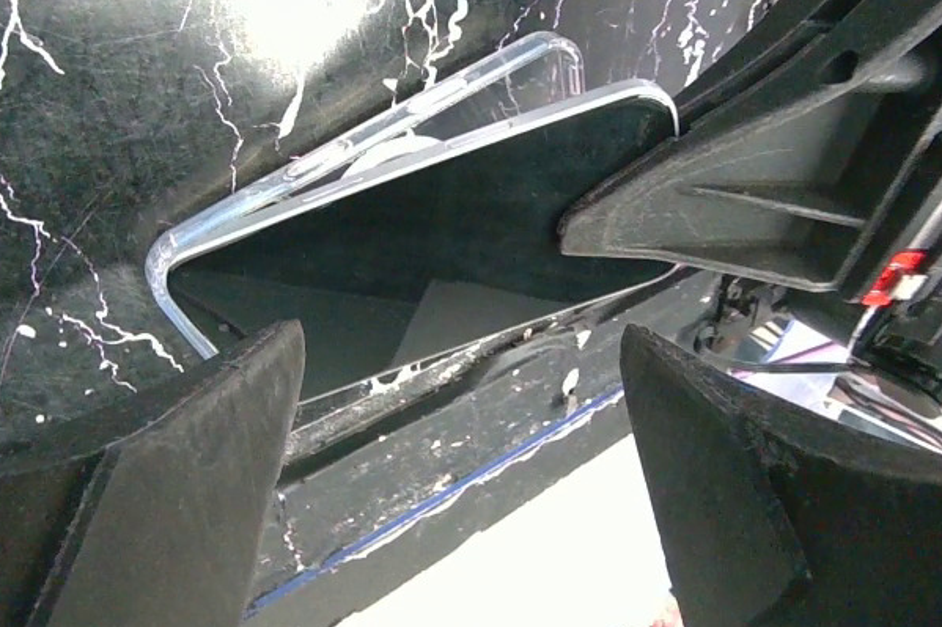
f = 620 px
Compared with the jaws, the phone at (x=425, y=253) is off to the left.
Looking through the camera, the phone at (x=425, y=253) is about 179 mm away.
